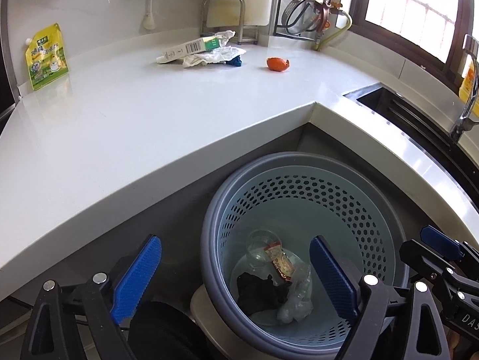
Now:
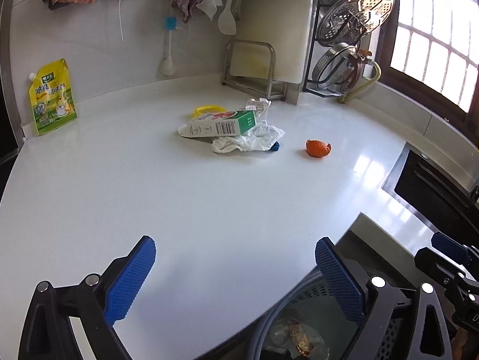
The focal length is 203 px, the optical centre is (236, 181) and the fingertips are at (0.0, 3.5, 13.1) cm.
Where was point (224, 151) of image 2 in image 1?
[192, 64]
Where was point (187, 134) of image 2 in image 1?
[164, 61]
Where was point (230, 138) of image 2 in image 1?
[197, 54]
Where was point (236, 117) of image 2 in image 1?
[202, 39]
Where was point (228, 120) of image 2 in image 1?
[195, 41]
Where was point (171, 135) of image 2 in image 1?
[151, 64]
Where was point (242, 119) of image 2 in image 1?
[207, 41]
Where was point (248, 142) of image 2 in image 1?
[212, 56]
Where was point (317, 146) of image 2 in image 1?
[276, 61]
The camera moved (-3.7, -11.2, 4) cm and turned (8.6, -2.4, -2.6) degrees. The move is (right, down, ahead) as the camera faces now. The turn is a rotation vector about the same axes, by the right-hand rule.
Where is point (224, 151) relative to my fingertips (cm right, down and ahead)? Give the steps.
Same point in image 1: (192, 64)
Lens distortion: too large to triangulate
Depth ≈ 29.6 cm
Right of the camera = (x - centre x) · depth / focal length = (224 - 236) · 29.6 / 203 = -1.7 cm
Down from the camera = (y - centre y) · depth / focal length = (151 - 181) · 29.6 / 203 = -4.4 cm
From the fingertips = (right, down, depth) - fingertips = (-1.7, -4.4, 29.6) - (0.0, 3.5, 13.1) = (-1.7, -7.9, 16.5) cm
Between the fingers? no
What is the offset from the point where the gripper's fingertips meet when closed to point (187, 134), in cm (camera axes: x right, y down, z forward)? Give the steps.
Same point in image 1: (164, 61)
Lens distortion: too large to triangulate
Depth ≈ 32.9 cm
Right of the camera ≈ -8.2 cm
Down from the camera ≈ -8.0 cm
From the fingertips = (right, down, depth) - fingertips = (-8.2, -8.0, 32.9) - (0.0, 3.5, 13.1) = (-8.2, -11.5, 19.8) cm
Between the fingers? no
